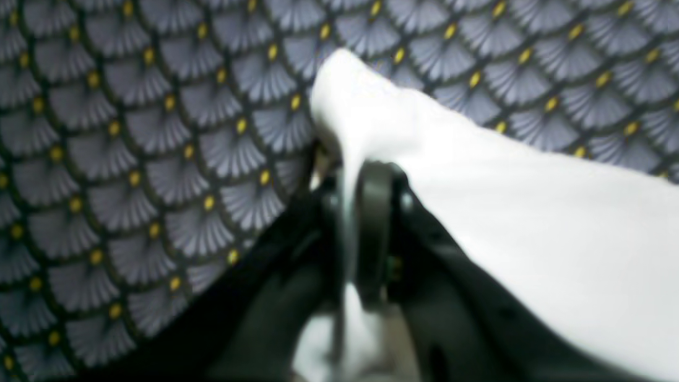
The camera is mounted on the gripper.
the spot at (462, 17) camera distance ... 7 in
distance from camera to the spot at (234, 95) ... 7 in
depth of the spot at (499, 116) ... 6 in
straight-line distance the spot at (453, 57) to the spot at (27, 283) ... 9 in
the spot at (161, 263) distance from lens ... 6 in
